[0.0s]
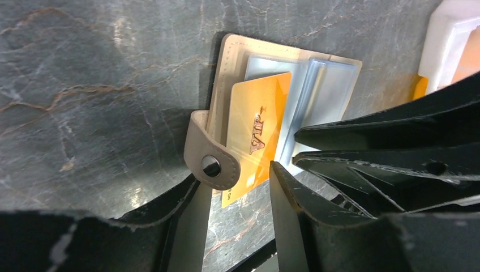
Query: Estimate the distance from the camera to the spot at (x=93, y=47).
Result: Approx. 88 millimetres
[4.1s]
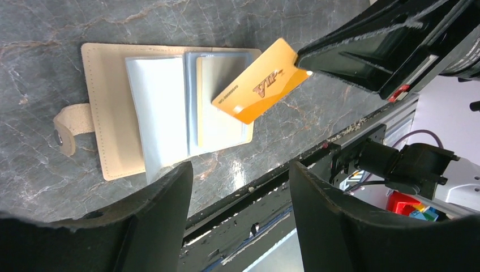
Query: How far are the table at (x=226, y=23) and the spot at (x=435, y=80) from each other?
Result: Approx. 646 millimetres
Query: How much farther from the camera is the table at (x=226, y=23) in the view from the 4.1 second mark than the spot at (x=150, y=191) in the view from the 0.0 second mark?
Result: 91 millimetres
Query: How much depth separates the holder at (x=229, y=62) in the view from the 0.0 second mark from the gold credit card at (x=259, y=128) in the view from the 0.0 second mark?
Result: Approx. 28 millimetres
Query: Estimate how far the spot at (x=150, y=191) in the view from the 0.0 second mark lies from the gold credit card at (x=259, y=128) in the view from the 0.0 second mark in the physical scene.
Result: Approx. 74 millimetres
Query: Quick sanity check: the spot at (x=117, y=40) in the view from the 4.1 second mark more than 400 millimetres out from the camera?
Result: No
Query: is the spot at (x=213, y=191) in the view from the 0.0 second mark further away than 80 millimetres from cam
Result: Yes
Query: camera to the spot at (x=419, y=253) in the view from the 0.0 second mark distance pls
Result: Approx. 31 millimetres
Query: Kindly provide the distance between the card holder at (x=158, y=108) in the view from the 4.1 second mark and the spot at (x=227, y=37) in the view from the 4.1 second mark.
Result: Approx. 95 millimetres
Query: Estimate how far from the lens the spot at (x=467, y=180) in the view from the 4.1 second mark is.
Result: Approx. 360 millimetres
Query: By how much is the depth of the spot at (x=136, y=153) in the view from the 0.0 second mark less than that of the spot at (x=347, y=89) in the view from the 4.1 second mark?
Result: 286 millimetres
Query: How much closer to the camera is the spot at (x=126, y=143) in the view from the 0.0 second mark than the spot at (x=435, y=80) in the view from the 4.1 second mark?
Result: 511 millimetres
